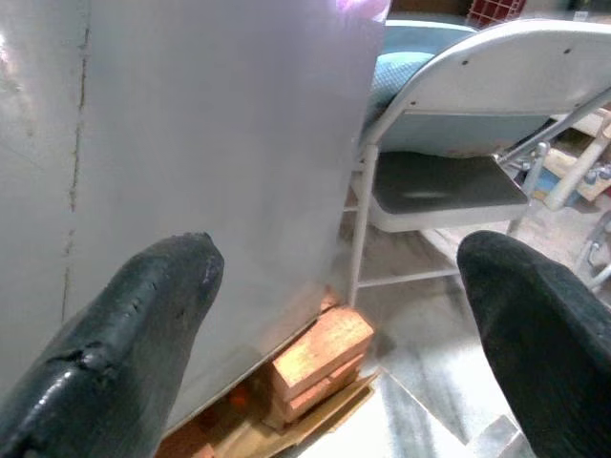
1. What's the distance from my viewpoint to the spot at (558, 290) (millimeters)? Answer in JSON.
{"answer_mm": 67}
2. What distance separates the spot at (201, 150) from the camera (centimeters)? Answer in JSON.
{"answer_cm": 32.3}
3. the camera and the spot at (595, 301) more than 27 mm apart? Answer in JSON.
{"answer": true}
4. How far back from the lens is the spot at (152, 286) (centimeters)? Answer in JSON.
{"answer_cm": 6.6}
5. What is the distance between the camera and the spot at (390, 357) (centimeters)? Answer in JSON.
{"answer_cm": 89.2}
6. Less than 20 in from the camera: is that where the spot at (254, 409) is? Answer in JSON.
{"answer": false}
